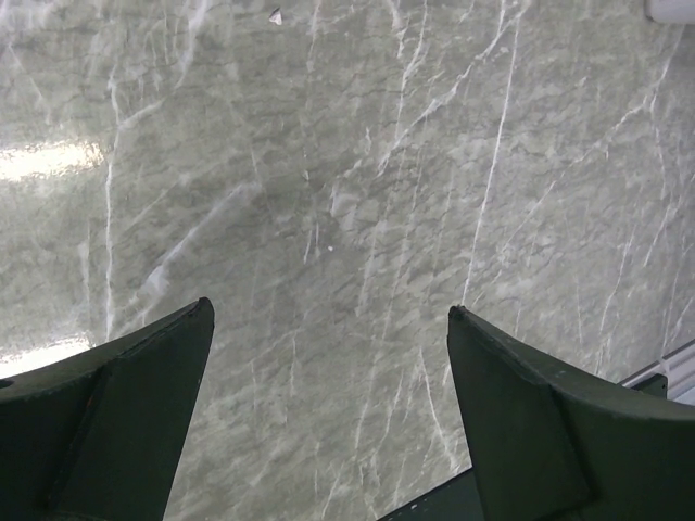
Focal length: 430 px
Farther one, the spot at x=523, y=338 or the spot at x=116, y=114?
spot at x=523, y=338
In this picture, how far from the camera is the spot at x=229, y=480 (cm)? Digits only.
31.2
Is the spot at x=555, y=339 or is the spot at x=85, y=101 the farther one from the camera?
spot at x=555, y=339
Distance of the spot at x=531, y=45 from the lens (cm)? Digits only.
37.5
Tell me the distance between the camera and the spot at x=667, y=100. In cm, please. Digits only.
47.7
